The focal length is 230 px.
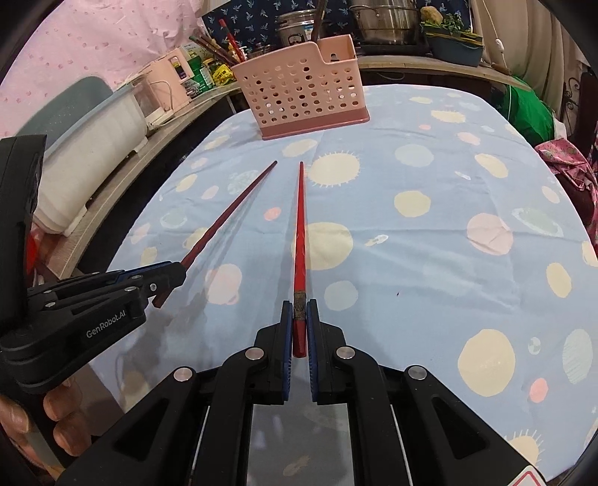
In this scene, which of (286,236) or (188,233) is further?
(188,233)

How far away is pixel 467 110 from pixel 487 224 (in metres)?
0.30

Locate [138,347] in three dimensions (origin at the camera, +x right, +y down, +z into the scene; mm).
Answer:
(-171, 102, 185)

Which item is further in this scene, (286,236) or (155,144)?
(155,144)

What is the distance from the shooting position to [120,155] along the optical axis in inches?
15.56

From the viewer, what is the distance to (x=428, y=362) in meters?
0.12

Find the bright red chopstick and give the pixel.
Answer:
(299, 224)

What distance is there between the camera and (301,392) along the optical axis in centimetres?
13.1

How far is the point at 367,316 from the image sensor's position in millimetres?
150

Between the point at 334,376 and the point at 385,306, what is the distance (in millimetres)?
94

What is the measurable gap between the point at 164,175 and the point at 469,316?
0.83m

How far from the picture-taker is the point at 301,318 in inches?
4.74

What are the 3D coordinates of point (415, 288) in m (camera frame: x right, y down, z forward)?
(0.082, 0.027, 0.150)

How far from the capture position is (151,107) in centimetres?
57.8

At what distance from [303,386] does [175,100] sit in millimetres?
934

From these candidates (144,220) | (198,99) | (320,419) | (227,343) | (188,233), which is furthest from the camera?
(198,99)

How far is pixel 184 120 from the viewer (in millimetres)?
466

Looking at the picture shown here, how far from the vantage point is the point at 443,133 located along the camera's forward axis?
0.25 m
